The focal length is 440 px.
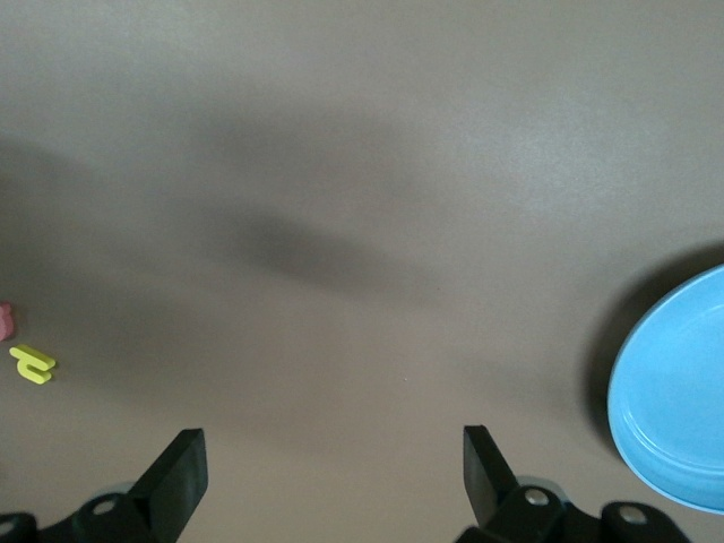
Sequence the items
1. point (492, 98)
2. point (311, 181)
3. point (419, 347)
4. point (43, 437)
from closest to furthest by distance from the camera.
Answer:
point (492, 98) → point (311, 181) → point (419, 347) → point (43, 437)

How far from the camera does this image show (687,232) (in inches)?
11.26

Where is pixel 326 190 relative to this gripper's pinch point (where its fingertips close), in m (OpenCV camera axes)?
(-0.015, -0.117, 0.138)

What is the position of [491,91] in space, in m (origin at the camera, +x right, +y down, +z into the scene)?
(0.080, -0.115, 0.274)

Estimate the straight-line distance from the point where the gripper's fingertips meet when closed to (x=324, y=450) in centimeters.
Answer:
21.9

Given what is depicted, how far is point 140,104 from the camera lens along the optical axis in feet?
0.98

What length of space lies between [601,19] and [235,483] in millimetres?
439

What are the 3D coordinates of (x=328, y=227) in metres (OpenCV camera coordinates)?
(-0.025, -0.032, 0.309)

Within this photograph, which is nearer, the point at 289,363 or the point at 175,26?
the point at 175,26

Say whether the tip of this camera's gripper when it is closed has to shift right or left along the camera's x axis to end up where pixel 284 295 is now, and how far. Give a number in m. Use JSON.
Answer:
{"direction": "left", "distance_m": 0.049}

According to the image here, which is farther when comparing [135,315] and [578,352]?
[135,315]

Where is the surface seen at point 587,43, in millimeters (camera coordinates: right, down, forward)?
(135, -139, 261)

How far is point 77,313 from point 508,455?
0.36 meters

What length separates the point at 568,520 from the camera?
0.10 m

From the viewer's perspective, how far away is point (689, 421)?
0.32 meters

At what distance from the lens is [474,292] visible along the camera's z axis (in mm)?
312

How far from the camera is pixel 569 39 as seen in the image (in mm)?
262

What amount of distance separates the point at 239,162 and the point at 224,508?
0.30 m

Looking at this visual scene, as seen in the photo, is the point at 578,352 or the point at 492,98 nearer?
the point at 492,98

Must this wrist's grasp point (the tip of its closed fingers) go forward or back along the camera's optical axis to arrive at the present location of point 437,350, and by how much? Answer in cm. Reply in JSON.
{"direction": "forward", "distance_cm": 16.4}

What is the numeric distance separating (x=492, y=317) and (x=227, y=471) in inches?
10.31

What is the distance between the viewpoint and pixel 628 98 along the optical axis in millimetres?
268

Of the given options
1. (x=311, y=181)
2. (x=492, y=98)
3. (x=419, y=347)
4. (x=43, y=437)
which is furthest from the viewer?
(x=43, y=437)

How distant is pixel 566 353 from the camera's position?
1.043 feet

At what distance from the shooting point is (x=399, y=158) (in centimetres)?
29.1

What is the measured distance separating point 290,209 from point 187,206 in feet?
0.25

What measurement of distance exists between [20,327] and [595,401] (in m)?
0.46
